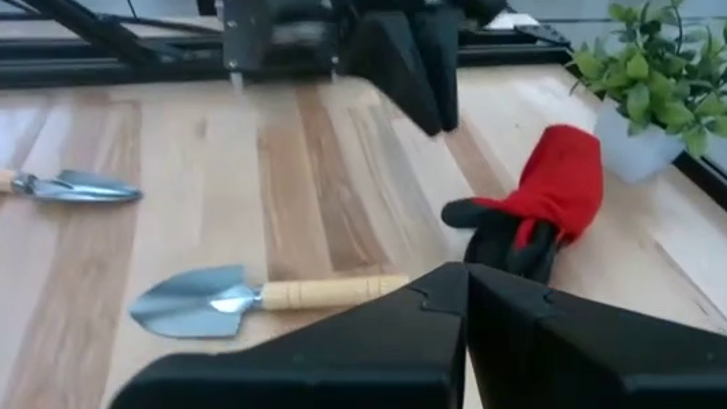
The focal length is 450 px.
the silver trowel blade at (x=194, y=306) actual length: 0.076 m
